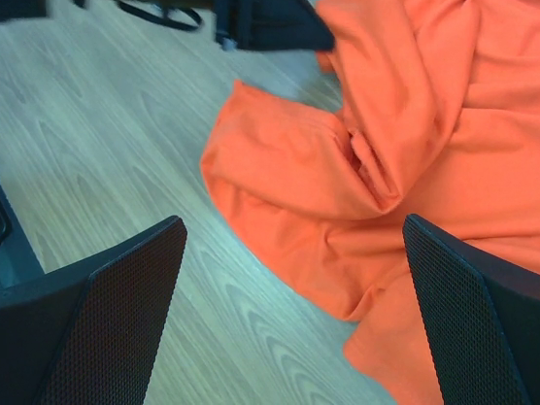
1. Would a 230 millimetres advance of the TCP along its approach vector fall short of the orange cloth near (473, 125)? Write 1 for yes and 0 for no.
0
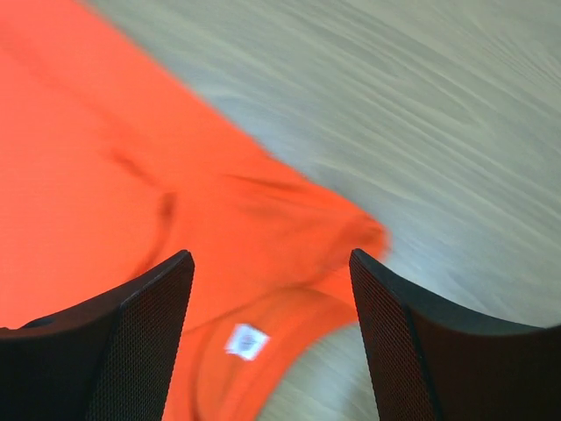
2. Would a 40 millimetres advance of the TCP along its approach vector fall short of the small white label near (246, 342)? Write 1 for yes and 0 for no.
0
